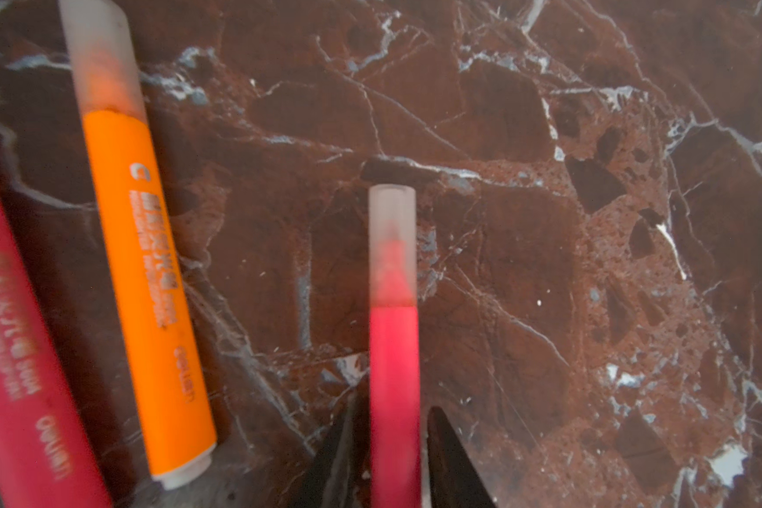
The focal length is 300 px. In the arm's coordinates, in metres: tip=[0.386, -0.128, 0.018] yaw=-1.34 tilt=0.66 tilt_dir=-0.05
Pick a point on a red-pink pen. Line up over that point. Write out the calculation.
Red-pink pen: at (394, 321)
Going straight down, the gripper lands at: (388, 427)
Error right in the image ≈ -0.001 m
Error up in the image ≈ 0.031 m
Image right, in the arm's axes = (cos(yaw), sin(yaw)) = (cos(-1.34), sin(-1.34)) = (0.229, -0.973)
Image up, in the arm's axes = (-sin(yaw), cos(yaw)) = (0.973, 0.229)
Move = error right * image right + error up * image up = -0.001 * (0.229, -0.973) + 0.031 * (0.973, 0.229) = (0.030, 0.008) m
Target = tip + move = (0.386, -0.128) + (0.030, 0.008) = (0.416, -0.120) m
Length of the move = sqrt(0.030^2 + 0.008^2) = 0.031 m
Lined up to begin with (within 0.02 m)? 0.031 >= 0.02, so no
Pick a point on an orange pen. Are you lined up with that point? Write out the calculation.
Orange pen: at (174, 412)
Going straight down, the gripper lands at: (388, 427)
Error right in the image ≈ -0.059 m
Error up in the image ≈ 0.009 m
Image right, in the arm's axes = (cos(yaw), sin(yaw)) = (cos(-1.34), sin(-1.34)) = (0.229, -0.973)
Image up, in the arm's axes = (-sin(yaw), cos(yaw)) = (0.973, 0.229)
Move = error right * image right + error up * image up = -0.059 * (0.229, -0.973) + 0.009 * (0.973, 0.229) = (-0.005, 0.059) m
Target = tip + move = (0.386, -0.128) + (-0.005, 0.059) = (0.381, -0.069) m
Length of the move = sqrt((-0.005)^2 + 0.059^2) = 0.059 m
Lined up (within 0.02 m)? 0.059 >= 0.02, so no
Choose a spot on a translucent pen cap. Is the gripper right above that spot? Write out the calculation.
Translucent pen cap: at (98, 39)
Going straight down, the gripper lands at: (388, 427)
Error right in the image ≈ -0.089 m
Error up in the image ≈ 0.108 m
Image right, in the arm's axes = (cos(yaw), sin(yaw)) = (cos(-1.34), sin(-1.34)) = (0.229, -0.973)
Image up, in the arm's axes = (-sin(yaw), cos(yaw)) = (0.973, 0.229)
Move = error right * image right + error up * image up = -0.089 * (0.229, -0.973) + 0.108 * (0.973, 0.229) = (0.085, 0.111) m
Target = tip + move = (0.386, -0.128) + (0.085, 0.111) = (0.471, -0.017) m
Length of the move = sqrt(0.085^2 + 0.111^2) = 0.140 m
Lined up (within 0.02 m)? 0.140 >= 0.02, so no
